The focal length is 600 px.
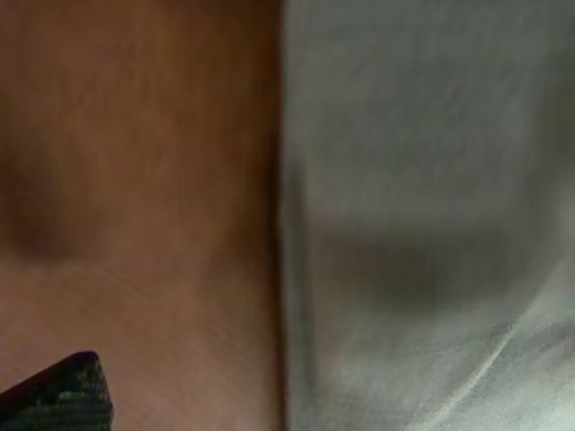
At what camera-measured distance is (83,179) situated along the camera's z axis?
0.12 metres

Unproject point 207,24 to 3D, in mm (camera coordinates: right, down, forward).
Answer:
(-15, -38, 121)

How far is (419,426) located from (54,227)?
0.302ft

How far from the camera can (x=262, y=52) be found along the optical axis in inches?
4.88

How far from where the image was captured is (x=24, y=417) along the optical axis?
0.08 metres

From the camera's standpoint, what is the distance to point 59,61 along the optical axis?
0.12 m

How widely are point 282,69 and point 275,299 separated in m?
0.05

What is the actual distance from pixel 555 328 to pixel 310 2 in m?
0.10

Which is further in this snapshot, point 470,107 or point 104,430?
point 470,107

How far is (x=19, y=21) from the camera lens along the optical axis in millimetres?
115

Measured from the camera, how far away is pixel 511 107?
137 millimetres

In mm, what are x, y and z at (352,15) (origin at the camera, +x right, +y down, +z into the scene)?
(14, -43, 127)

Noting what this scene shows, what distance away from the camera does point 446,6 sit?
0.13 m

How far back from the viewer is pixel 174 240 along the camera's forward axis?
0.418 ft

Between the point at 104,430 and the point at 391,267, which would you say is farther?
the point at 391,267

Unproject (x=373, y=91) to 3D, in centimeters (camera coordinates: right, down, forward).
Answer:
(1.9, -2.7, 13.0)

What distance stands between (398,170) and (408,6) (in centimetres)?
3.7

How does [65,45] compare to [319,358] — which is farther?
[319,358]

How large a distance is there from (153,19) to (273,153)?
35 mm

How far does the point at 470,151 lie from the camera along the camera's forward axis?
136 millimetres
